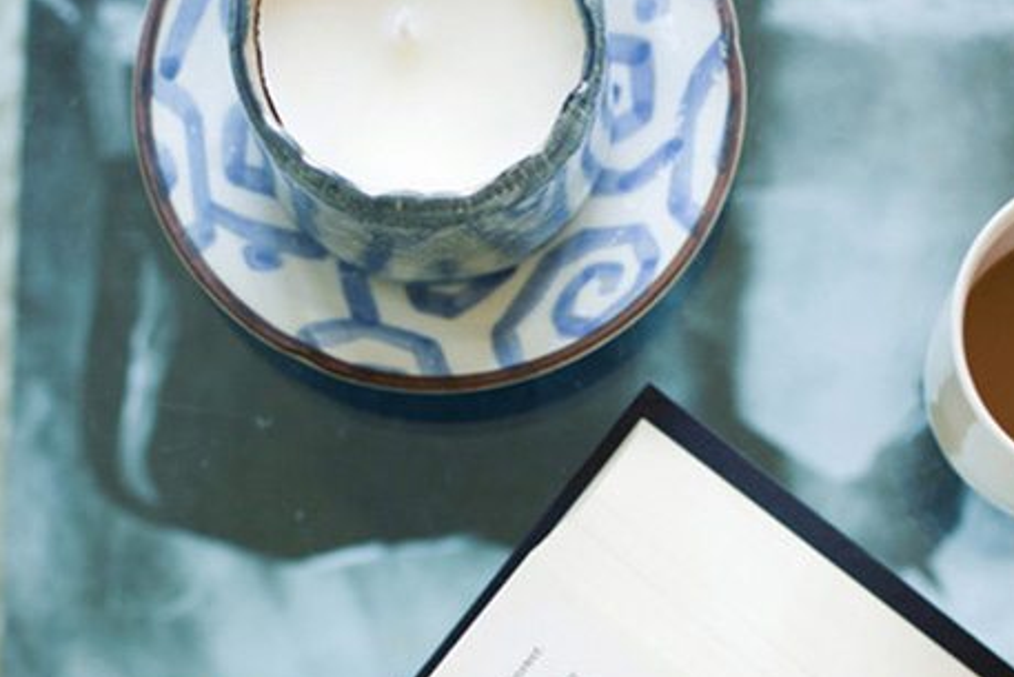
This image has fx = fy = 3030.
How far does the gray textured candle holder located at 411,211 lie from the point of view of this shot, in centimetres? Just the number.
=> 68.5
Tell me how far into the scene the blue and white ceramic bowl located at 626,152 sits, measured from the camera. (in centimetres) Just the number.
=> 74.0
